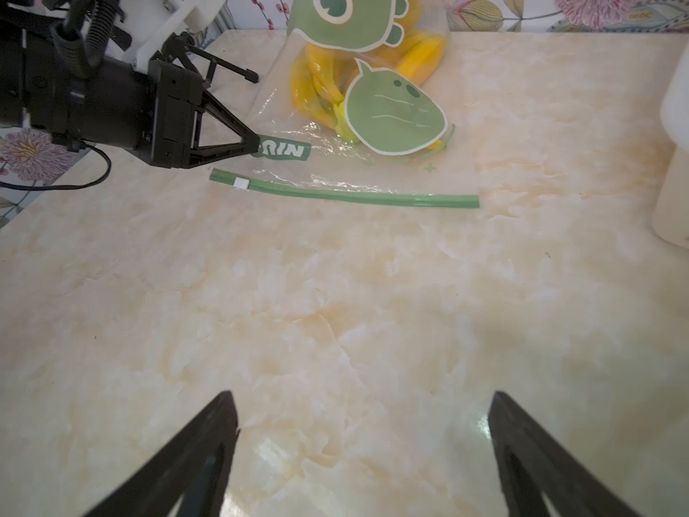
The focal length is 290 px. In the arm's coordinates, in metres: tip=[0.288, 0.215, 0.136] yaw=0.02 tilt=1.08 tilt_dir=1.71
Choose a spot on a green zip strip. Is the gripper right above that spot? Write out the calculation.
Green zip strip: pixel (342, 194)
Going straight down, the gripper lands at: (410, 438)
Error right in the picture ≈ -0.057 m
Error up in the picture ≈ 0.215 m
Picture right, in the arm's axes = (cos(yaw), sin(yaw)) = (cos(0.02), sin(0.02)) = (1.000, 0.020)
Picture up, in the arm's axes = (-sin(yaw), cos(yaw)) = (-0.020, 1.000)
Move = error right × picture right + error up × picture up = -0.057 × (1.000, 0.020) + 0.215 × (-0.020, 1.000) = (-0.061, 0.214) m
Target = tip + move = (0.288, 0.215) + (-0.061, 0.214) = (0.227, 0.429) m
Length of the move = √((-0.061)² + 0.214²) = 0.223 m
Lined up (within 0.02 m)? 0.223 ≥ 0.02, so no
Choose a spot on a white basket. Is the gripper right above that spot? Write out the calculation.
White basket: pixel (687, 113)
Going straight down, the gripper lands at: (410, 438)
Error right in the picture ≈ 0.166 m
Error up in the picture ≈ 0.127 m
Picture right, in the arm's axes = (cos(yaw), sin(yaw)) = (cos(0.02), sin(0.02)) = (1.000, 0.020)
Picture up, in the arm's axes = (-sin(yaw), cos(yaw)) = (-0.020, 1.000)
Move = error right × picture right + error up × picture up = 0.166 × (1.000, 0.020) + 0.127 × (-0.020, 1.000) = (0.163, 0.130) m
Target = tip + move = (0.288, 0.215) + (0.163, 0.130) = (0.451, 0.345) m
Length of the move = √(0.163² + 0.130²) = 0.208 m
Lined up (within 0.02 m)? 0.208 ≥ 0.02, so no
